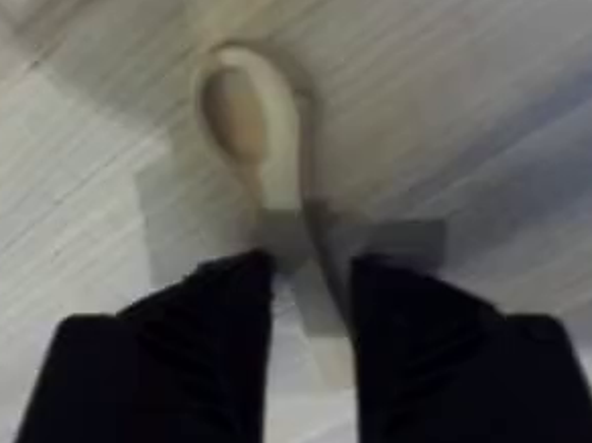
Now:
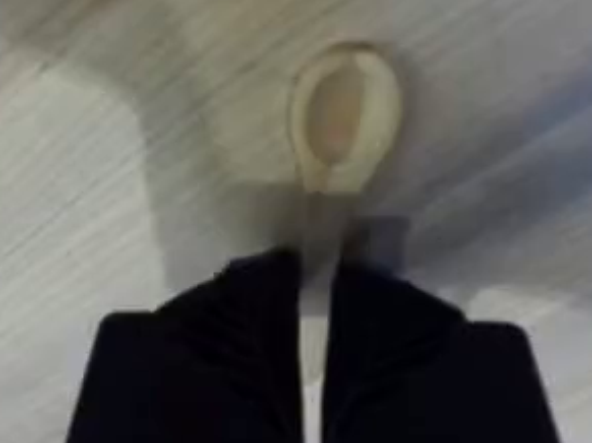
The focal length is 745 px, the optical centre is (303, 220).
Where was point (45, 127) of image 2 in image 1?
[35, 124]
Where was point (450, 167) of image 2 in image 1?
[432, 171]
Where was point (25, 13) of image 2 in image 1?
[16, 11]
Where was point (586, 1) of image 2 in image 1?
[562, 3]
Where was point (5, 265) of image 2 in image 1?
out of view
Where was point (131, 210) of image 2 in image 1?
[118, 209]
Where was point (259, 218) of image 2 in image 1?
[244, 220]
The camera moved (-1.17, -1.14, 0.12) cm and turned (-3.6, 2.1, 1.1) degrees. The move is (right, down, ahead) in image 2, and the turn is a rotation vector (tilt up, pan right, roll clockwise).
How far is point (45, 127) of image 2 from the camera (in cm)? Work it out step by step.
Match in image 1: (35, 124)
Lens distortion: small
Corrected for the turn = (35, 124) rotated by (3.6, -2.1, -1.1) degrees = (-1, 80)
Parallax in y = 80 - 127 = -47 px
Pixels from centre = 80 - 220 = -140 px
Depth = (focal length * move down - pixels from centre * move ahead) / parallax = (745 * (-1.14) - (-140) * 0.12) / (-47) = (-849.3 - (-16.8)) / (-47) = -832.5 / (-47) = 17.7 cm
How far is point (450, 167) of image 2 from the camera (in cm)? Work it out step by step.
Match in image 1: (432, 171)
Lens distortion: small
Corrected for the turn = (432, 171) rotated by (3.6, -2.1, -1.1) degrees = (403, 122)
Parallax in x = 403 - 450 = -47 px
Pixels from centre = 403 - 303 = 100 px
Depth = (focal length * move right - pixels from centre * move ahead) / parallax = (745 * (-1.17) - 100 * 0.12) / (-47) = (-871.65 - 12) / (-47) = -883.65 / (-47) = 18.8 cm
